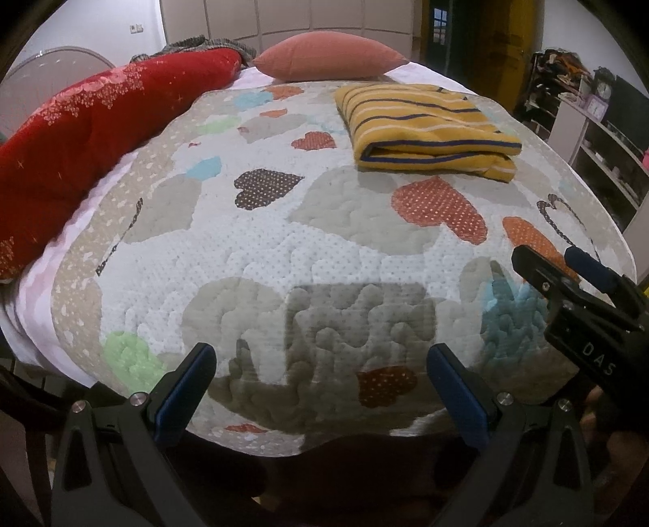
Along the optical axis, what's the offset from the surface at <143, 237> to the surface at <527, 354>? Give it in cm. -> -4.1 cm
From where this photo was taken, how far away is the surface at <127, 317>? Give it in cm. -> 14.4 cm
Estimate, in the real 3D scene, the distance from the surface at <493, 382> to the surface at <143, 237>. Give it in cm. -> 31.4 cm
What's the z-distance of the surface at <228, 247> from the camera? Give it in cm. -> 16.9 cm
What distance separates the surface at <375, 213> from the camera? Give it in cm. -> 18.7 cm
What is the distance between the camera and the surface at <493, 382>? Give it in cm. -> 13.9 cm
